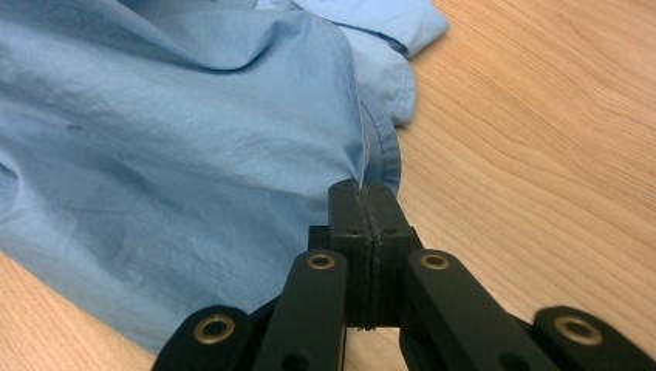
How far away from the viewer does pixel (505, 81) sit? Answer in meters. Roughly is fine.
Pixel (505, 81) sits about 0.19 m away.
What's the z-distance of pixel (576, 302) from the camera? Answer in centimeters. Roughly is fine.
Maybe 15 cm.
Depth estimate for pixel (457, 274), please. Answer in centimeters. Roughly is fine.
Approximately 7 cm.
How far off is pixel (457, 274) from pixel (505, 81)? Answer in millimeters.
The distance is about 164 mm.
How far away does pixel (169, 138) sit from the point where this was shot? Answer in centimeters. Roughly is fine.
Maybe 15 cm.
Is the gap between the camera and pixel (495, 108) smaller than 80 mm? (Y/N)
N
